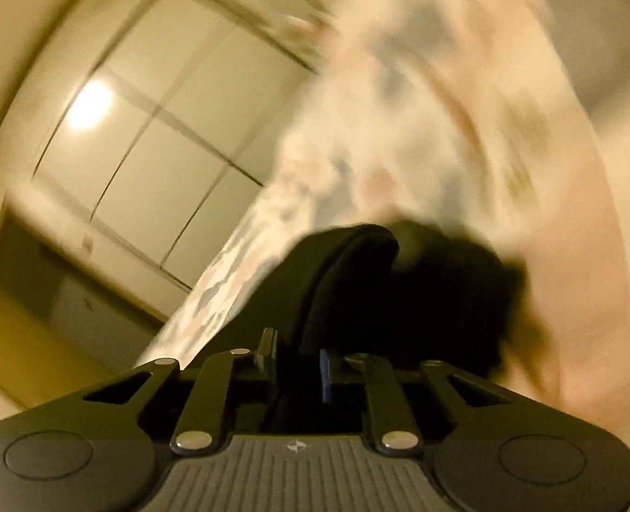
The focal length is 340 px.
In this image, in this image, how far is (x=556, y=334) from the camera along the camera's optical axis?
12.5 centimetres

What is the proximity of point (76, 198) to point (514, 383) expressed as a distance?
2574mm

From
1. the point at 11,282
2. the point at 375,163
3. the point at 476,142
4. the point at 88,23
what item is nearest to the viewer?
the point at 476,142

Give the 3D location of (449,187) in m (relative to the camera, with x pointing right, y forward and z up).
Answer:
(0.107, 0.256, 0.054)

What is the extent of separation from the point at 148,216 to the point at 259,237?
1607 mm

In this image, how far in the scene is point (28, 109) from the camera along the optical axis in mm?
1687

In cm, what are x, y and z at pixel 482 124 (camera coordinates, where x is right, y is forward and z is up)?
(12.8, 22.8, 9.9)

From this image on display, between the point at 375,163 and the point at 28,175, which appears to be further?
the point at 28,175

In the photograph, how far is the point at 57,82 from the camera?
1.703 meters

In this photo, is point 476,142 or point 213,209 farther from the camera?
point 213,209

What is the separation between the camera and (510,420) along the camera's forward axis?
0.188 feet

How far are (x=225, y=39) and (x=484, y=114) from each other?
2348 millimetres

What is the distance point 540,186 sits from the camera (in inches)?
6.61

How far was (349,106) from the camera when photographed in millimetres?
423

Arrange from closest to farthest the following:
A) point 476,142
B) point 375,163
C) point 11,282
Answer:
point 476,142
point 375,163
point 11,282

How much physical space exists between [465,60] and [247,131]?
2.122 metres

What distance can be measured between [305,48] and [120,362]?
11.856 feet

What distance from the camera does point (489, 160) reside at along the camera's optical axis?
22.4cm

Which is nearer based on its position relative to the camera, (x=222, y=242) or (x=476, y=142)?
(x=476, y=142)

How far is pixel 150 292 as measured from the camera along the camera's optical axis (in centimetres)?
226.7

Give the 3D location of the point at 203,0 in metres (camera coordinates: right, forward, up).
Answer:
(-0.748, 1.840, 1.799)

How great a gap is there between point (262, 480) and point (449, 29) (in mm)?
385

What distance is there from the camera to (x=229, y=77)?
2061 millimetres
